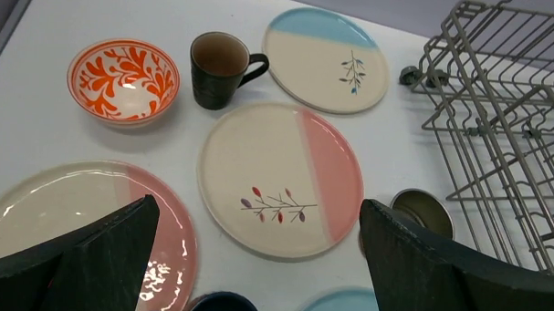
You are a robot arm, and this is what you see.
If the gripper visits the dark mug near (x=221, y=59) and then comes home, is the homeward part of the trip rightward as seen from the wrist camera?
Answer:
yes
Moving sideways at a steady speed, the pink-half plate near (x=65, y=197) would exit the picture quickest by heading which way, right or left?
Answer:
left
